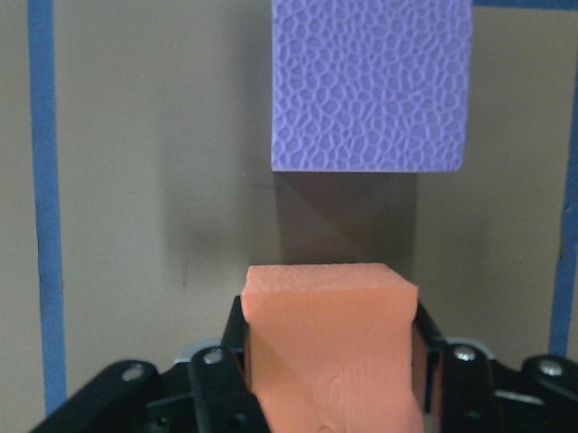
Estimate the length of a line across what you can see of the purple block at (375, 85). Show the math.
Real size ≈ 5.7 cm
Edges: (273, 85), (467, 86)
Size in the image = √((467 - 273)² + (86 - 85)²) = 194 px
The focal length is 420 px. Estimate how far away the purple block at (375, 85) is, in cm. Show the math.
Depth = focal length · real size / size in the image = 420 · 5.7 / 194 = 12.3 cm
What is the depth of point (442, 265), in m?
0.196
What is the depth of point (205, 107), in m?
0.180
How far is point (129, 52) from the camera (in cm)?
17.6
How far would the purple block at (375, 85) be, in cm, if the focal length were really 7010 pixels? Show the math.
Depth = focal length · real size / size in the image = 7010 · 5.7 / 194 = 206.0 cm
